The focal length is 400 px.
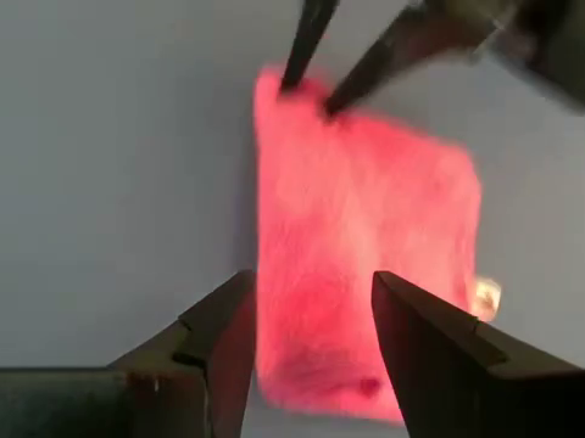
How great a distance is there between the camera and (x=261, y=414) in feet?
0.496

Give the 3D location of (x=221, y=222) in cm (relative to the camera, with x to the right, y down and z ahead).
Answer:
(-3.2, 0.1, 17.7)

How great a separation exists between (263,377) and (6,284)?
0.097 m

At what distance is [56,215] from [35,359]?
0.052 meters

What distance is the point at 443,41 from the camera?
0.555 ft

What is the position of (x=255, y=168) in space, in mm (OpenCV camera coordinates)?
(-19, -25, 198)

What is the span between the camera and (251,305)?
0.093 meters

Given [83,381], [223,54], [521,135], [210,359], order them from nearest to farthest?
[83,381] < [210,359] < [223,54] < [521,135]

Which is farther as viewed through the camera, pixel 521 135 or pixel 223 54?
pixel 521 135

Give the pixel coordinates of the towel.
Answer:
(362, 231)

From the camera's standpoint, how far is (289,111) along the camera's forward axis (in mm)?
195

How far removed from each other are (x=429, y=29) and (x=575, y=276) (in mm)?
216

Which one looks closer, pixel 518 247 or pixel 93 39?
pixel 93 39

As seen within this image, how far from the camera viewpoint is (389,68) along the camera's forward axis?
182 millimetres

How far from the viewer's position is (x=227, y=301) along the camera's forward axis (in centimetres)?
8.2

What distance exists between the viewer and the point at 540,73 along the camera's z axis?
6.56 inches

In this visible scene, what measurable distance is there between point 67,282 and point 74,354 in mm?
26

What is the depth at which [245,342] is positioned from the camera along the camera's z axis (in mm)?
90
